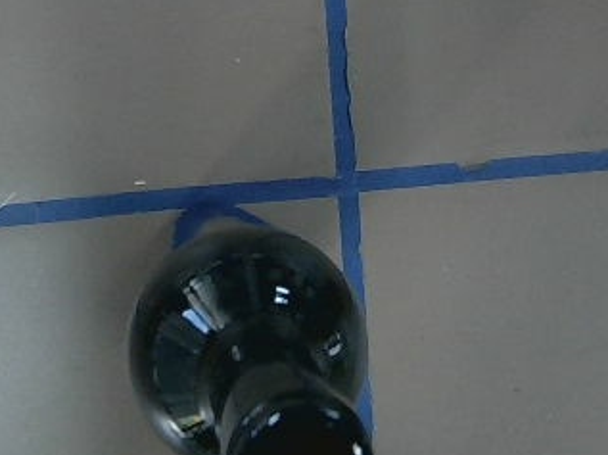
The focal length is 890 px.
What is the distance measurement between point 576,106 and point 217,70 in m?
0.17

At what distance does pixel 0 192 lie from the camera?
1.292 ft

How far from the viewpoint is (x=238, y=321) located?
0.24 meters

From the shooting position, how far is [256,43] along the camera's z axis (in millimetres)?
405

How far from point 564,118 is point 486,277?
0.09 m

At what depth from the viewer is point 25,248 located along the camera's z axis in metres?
0.40

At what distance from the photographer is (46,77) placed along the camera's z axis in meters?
0.39

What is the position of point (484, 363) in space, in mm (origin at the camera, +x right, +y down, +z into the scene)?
(87, 66, 439)

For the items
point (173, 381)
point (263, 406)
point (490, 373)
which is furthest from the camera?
point (490, 373)

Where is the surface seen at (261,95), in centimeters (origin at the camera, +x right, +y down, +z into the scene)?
(-2.0, -6.1, 40.8)

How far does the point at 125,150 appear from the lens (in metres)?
0.40

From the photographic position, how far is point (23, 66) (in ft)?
1.28

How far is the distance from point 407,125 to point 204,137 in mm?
96

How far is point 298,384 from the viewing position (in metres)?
0.18

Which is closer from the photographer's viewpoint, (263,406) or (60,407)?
(263,406)

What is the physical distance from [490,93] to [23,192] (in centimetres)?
22.3

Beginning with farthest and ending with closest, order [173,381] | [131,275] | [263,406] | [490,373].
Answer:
1. [490,373]
2. [131,275]
3. [173,381]
4. [263,406]

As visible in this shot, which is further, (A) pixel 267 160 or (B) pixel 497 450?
(B) pixel 497 450

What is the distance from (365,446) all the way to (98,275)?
25.5 cm

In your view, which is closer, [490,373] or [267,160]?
[267,160]

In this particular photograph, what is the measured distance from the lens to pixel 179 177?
1.331 ft

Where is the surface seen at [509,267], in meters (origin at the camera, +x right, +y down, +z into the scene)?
(0.099, 0.019, 0.436)

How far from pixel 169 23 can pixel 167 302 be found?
0.18 m
